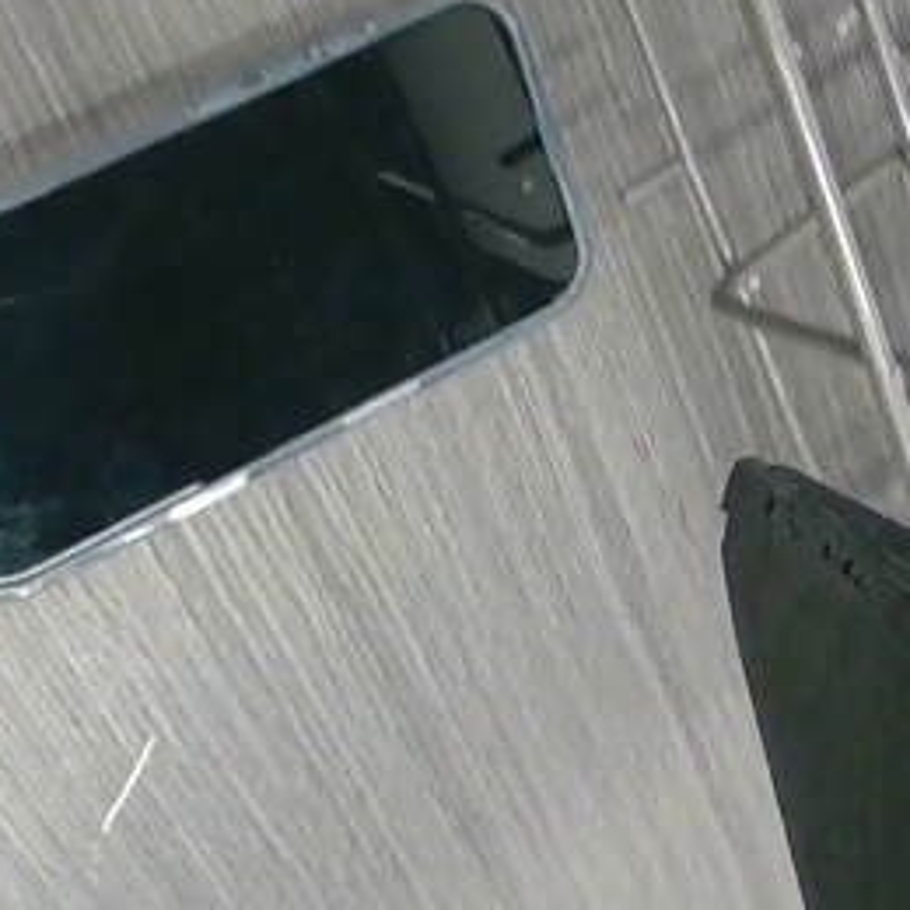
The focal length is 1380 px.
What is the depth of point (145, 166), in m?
0.260
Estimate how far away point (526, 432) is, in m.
0.317
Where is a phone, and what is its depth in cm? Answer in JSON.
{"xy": [166, 320], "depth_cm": 26.8}
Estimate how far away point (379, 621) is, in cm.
31.4
